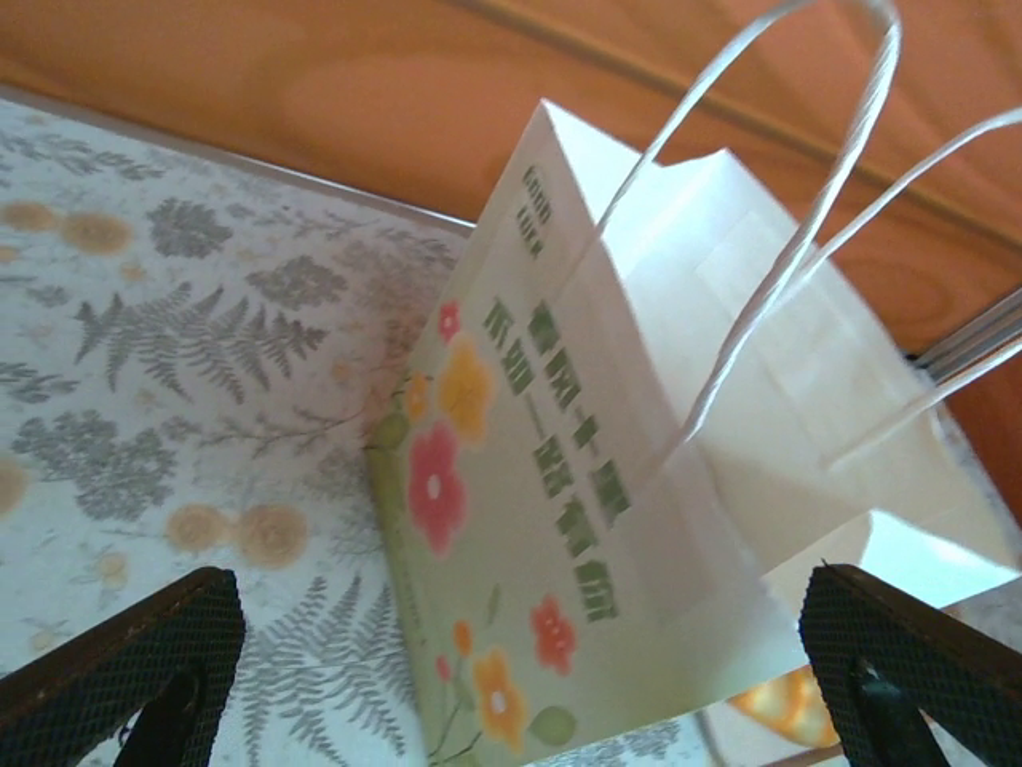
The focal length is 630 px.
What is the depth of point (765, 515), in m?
0.268
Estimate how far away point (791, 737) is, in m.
0.413
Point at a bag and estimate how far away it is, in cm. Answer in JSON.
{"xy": [601, 566], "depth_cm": 20.5}
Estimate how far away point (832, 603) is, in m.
0.087
